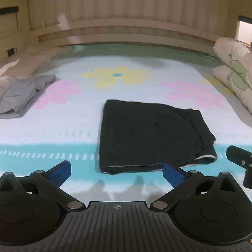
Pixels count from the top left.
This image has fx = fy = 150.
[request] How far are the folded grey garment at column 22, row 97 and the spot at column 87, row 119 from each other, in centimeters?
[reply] 31.7 cm
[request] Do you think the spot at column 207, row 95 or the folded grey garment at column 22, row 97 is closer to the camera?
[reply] the folded grey garment at column 22, row 97
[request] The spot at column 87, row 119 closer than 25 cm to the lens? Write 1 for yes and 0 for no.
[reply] 0
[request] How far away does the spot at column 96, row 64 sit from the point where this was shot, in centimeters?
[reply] 77.3 cm
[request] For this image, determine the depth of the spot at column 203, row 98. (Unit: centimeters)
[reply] 55.3 cm
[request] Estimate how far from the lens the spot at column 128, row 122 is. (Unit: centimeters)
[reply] 38.3 cm
